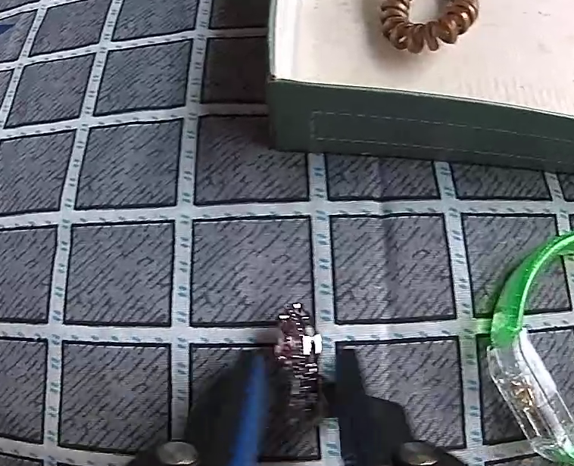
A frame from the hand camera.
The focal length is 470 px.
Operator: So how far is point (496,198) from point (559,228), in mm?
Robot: 26
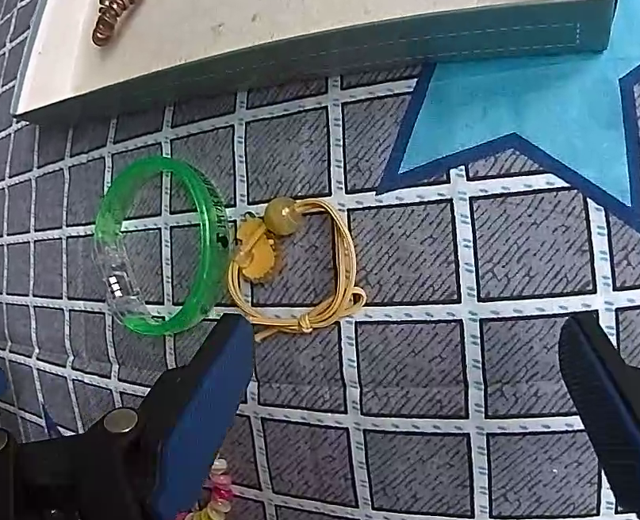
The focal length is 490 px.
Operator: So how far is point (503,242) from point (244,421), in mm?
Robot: 123
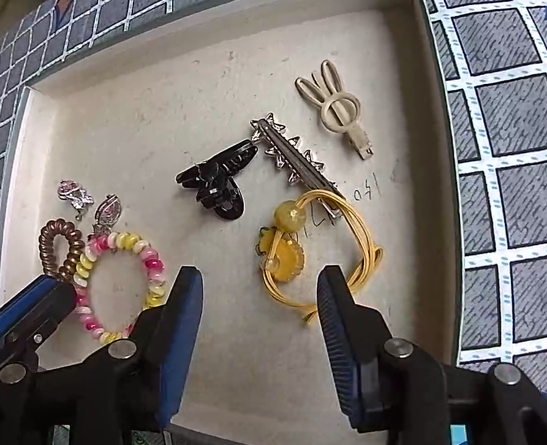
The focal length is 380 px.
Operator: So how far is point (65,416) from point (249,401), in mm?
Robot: 116
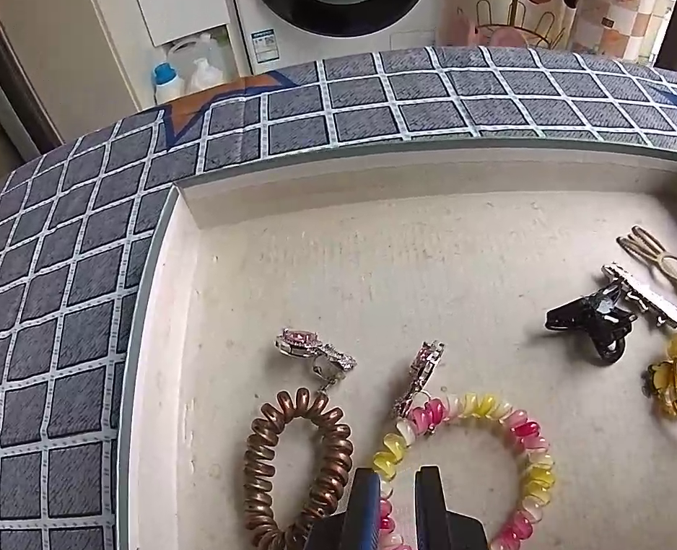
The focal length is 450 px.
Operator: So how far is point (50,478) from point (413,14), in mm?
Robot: 1384
